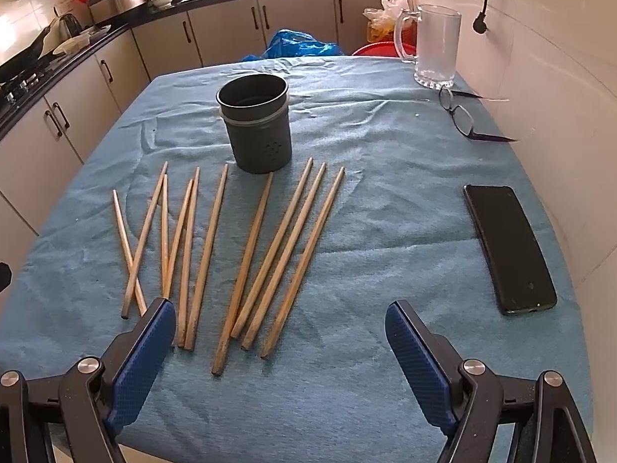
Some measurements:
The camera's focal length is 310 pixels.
I'm curious how wide the dark holder @ (257, 130) is.
a: 24.1 cm
b: 7.1 cm
c: 13.1 cm
Answer: b
How far back from the lens is the dark holder @ (257, 130)?
a: 15.6 cm
b: 32.3 cm
Answer: b
